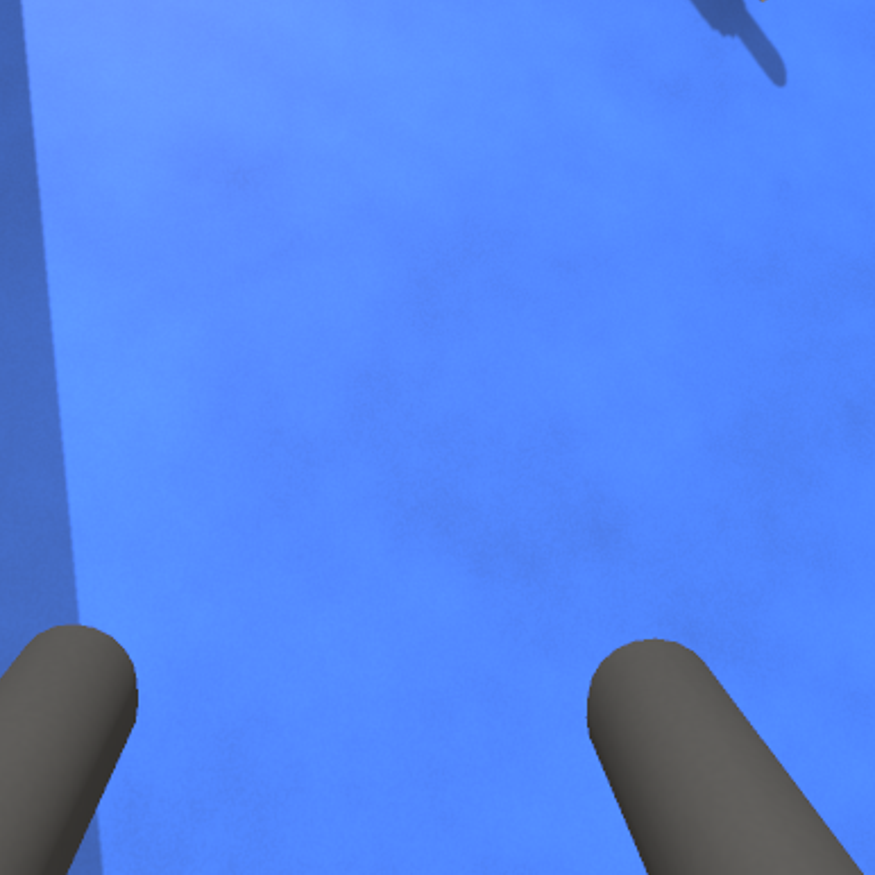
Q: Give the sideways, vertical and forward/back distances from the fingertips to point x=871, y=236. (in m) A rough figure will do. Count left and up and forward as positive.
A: -0.14, +0.05, +0.15
